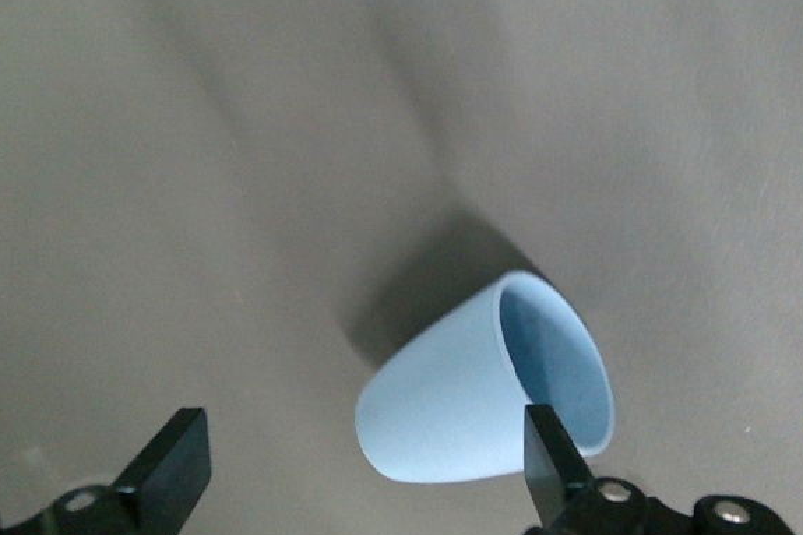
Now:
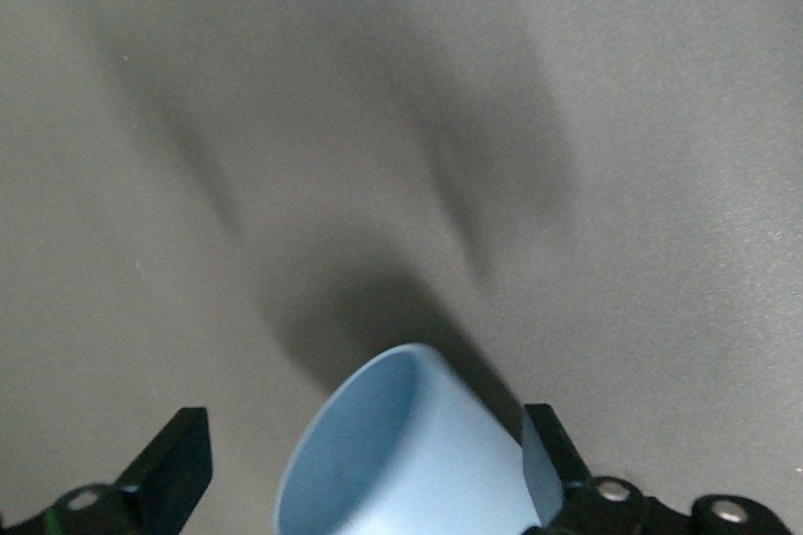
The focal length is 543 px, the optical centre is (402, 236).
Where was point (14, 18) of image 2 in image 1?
[146, 121]
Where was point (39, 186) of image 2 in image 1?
[158, 240]
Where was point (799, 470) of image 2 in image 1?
[741, 434]
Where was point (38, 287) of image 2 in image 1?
[152, 316]
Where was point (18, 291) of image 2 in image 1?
[135, 319]
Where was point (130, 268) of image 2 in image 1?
[230, 301]
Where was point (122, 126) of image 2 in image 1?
[228, 197]
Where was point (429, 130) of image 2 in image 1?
[464, 201]
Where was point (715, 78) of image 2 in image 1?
[663, 168]
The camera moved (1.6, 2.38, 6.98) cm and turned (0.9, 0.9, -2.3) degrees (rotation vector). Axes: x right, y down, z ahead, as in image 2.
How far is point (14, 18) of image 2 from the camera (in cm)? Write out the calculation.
Match in image 1: (146, 121)
Lens distortion: small
Corrected for the turn = (146, 121) rotated by (-0.9, -0.9, 2.3) degrees = (141, 119)
Parallax in x = 141 - 14 = 127 px
Pixels from centre = 141 - 402 = -261 px
Depth = (focal length * move right - pixels from centre * move ahead) / parallax = (543 * 1.6 - (-261) * 6.98) / 127 = (868.8 - (-1821.78)) / 127 = 2690.58 / 127 = 21.2 cm
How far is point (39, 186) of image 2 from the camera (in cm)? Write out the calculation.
Match in image 1: (158, 240)
Lens distortion: small
Corrected for the turn = (158, 240) rotated by (-0.9, -0.9, 2.3) degrees = (148, 239)
Parallax in x = 148 - 39 = 109 px
Pixels from centre = 148 - 402 = -254 px
Depth = (focal length * move right - pixels from centre * move ahead) / parallax = (543 * 1.6 - (-254) * 6.98) / 109 = (868.8 - (-1772.92)) / 109 = 2641.72 / 109 = 24.2 cm
